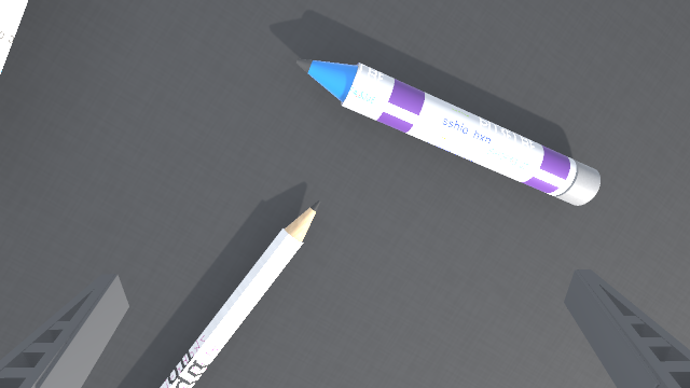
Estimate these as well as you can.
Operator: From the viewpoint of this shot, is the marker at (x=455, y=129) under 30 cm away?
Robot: yes
